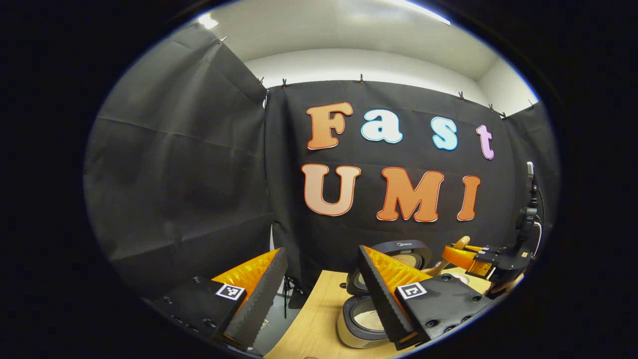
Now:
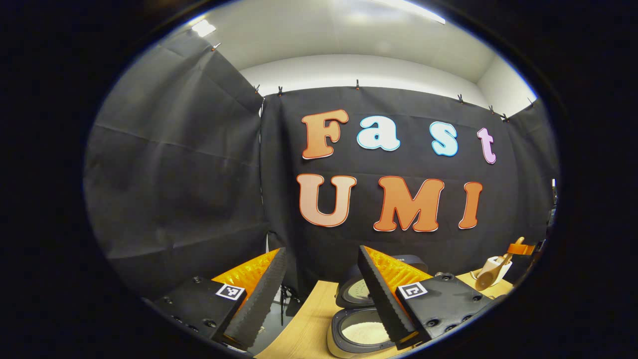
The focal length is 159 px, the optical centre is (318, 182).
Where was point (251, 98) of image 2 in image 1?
[256, 90]
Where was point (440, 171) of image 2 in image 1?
[441, 164]
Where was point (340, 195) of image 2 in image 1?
[345, 184]
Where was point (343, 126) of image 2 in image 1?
[347, 119]
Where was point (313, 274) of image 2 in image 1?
[316, 264]
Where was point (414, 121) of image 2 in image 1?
[416, 116]
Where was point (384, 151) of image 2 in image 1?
[387, 143]
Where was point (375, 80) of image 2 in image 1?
[378, 75]
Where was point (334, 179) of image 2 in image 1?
[338, 169]
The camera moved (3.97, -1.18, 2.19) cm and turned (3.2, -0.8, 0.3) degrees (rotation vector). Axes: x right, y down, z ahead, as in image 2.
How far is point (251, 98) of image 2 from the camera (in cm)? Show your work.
Match in image 1: (256, 90)
Lens distortion: too large to triangulate
Depth ≈ 83.4 cm
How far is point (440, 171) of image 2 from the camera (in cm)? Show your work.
Match in image 1: (441, 164)
Lens distortion: too large to triangulate
Depth ≈ 65.6 cm
